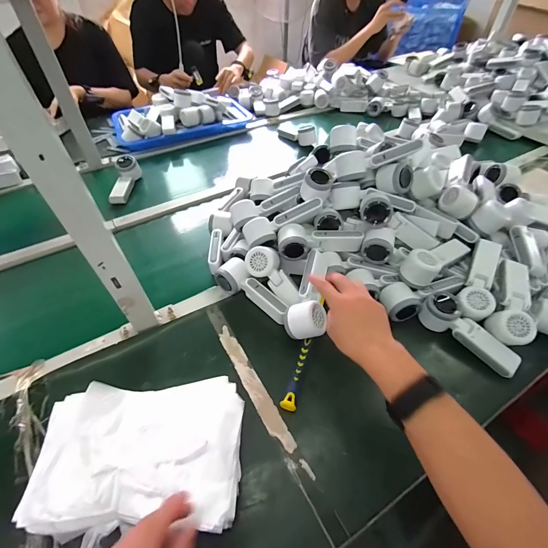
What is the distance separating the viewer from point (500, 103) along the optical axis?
1.035 m

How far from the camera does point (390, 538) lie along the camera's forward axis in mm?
907

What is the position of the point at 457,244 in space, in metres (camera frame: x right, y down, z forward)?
(0.367, -0.059, 0.602)

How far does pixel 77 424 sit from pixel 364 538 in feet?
3.260

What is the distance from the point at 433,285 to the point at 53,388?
67.1 centimetres

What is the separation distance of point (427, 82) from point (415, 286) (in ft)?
4.100

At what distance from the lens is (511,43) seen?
1.247 m

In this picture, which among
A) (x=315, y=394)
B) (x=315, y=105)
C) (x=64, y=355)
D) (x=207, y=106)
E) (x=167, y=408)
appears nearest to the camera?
(x=167, y=408)

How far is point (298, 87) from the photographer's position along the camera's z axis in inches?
49.40

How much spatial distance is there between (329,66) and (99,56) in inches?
35.85

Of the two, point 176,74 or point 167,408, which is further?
point 176,74

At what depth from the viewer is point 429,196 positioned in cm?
63.8

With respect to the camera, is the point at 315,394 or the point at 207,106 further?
the point at 207,106

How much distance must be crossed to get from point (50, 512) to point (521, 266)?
0.783 m

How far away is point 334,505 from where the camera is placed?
0.396m

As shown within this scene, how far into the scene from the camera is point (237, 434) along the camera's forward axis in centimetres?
39.5

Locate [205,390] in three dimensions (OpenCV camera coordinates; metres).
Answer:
(-0.100, 0.170, 0.441)

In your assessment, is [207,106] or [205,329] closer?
[205,329]

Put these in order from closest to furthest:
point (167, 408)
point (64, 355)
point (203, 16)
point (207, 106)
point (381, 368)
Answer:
1. point (381, 368)
2. point (167, 408)
3. point (64, 355)
4. point (207, 106)
5. point (203, 16)

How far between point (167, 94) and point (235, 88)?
0.366m

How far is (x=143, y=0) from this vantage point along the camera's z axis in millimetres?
1322

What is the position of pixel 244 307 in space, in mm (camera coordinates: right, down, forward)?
(-57, 64, 582)

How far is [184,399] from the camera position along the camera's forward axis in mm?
430
